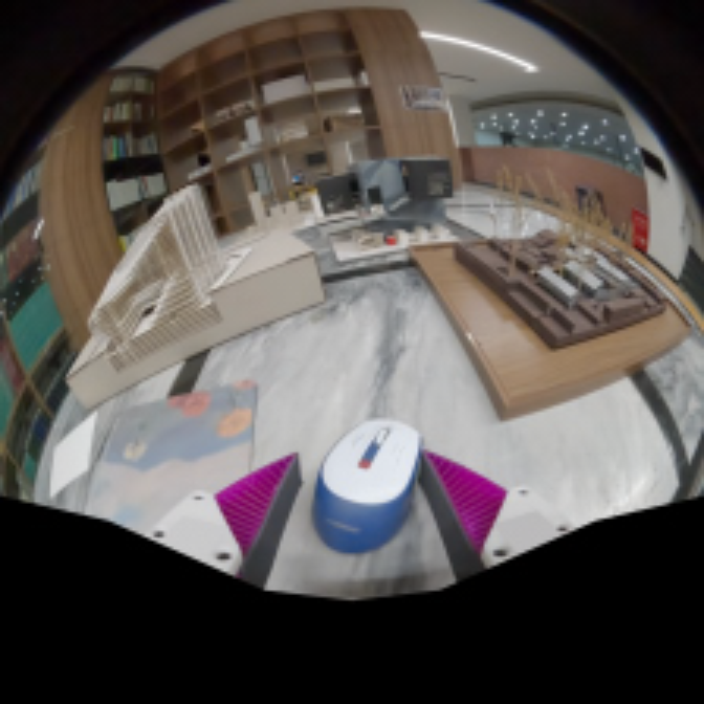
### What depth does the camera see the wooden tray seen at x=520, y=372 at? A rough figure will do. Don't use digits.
twenty-four centimetres

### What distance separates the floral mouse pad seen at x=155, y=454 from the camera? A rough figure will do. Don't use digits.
twenty-four centimetres

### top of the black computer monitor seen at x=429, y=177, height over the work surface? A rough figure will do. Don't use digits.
twenty centimetres

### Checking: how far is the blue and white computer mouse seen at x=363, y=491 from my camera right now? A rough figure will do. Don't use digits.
thirteen centimetres

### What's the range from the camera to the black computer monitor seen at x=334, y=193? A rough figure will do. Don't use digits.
fifty-nine centimetres

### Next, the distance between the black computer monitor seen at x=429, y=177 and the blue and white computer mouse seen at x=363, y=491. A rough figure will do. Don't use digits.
fifty-seven centimetres

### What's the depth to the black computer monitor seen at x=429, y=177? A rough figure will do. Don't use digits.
forty-seven centimetres

